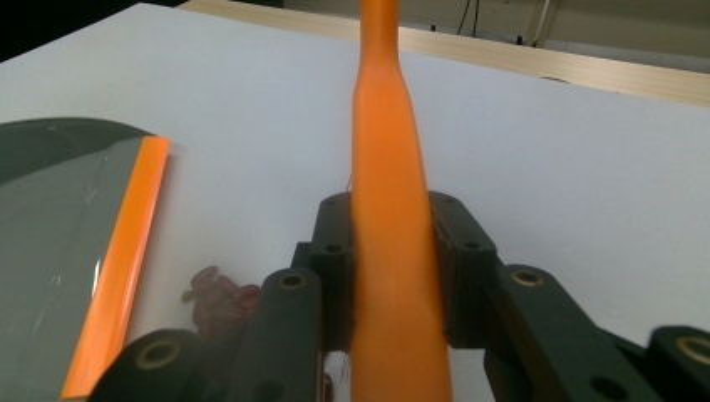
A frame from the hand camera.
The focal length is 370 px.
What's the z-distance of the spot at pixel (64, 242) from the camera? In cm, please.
21.7 cm.
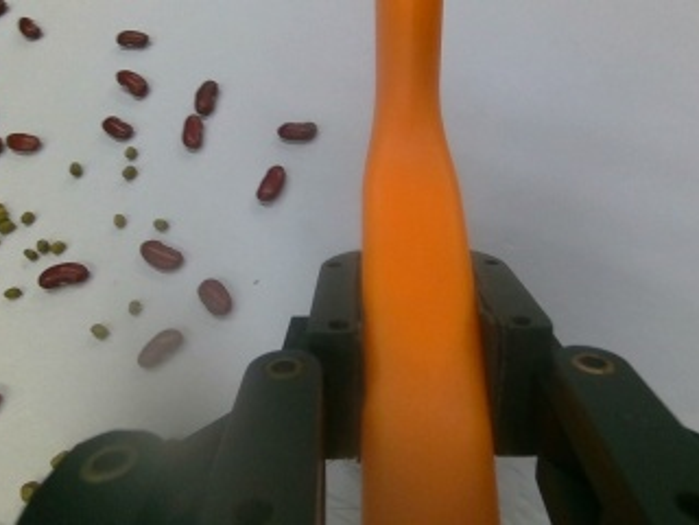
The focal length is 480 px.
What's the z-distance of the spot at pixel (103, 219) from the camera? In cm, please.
18.7 cm.
